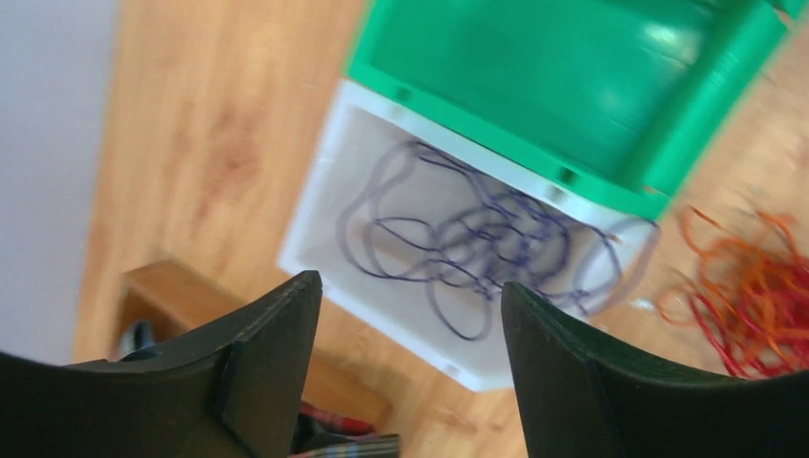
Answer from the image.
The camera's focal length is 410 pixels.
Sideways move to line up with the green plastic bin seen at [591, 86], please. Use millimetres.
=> right by 105
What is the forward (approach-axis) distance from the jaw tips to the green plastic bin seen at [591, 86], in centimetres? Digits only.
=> 14.4
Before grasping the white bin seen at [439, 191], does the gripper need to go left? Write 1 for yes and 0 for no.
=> 0
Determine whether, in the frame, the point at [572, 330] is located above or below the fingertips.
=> below
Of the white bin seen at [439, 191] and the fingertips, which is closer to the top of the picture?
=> the white bin seen at [439, 191]
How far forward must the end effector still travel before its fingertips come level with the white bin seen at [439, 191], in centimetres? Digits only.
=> 12.6
